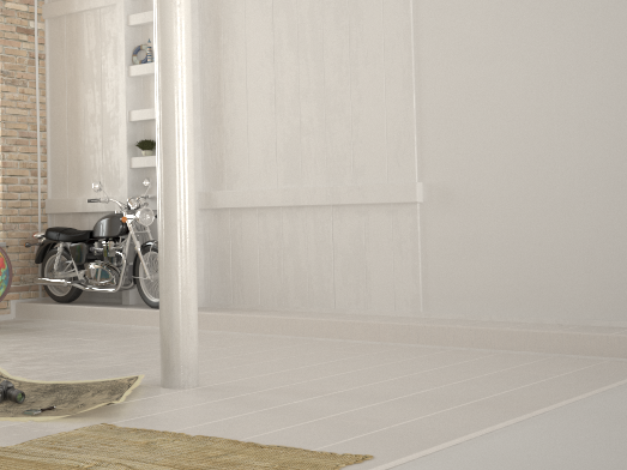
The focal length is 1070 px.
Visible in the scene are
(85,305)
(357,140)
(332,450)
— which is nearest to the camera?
(332,450)

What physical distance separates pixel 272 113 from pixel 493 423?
5.26 meters

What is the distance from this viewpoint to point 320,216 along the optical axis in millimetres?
9920

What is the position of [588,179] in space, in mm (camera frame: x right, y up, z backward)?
(2066, 437, -8620)

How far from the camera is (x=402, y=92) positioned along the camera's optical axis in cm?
944

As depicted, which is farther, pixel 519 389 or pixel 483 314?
pixel 483 314

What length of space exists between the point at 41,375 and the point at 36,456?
2578 millimetres

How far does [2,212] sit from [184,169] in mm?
5420

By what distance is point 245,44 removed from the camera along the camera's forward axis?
407 inches

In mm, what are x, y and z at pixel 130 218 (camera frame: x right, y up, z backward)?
(-1810, 155, -10485)

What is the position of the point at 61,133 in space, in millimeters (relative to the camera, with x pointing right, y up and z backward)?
(-2822, 1137, -11769)

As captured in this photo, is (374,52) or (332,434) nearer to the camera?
(332,434)

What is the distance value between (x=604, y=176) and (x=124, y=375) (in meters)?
3.98

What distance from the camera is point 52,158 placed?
1187 centimetres

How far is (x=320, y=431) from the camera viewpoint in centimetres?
527

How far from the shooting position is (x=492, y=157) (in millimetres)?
9030

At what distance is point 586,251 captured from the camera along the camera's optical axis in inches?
341

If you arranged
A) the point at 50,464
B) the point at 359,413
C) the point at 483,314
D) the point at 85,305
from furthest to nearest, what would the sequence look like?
1. the point at 85,305
2. the point at 483,314
3. the point at 359,413
4. the point at 50,464

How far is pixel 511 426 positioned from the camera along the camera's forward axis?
18.3ft

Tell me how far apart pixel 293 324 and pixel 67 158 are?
3.80 metres

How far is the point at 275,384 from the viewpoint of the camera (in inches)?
266

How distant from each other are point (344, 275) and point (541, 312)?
178 centimetres

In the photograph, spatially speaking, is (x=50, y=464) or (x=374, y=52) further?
(x=374, y=52)
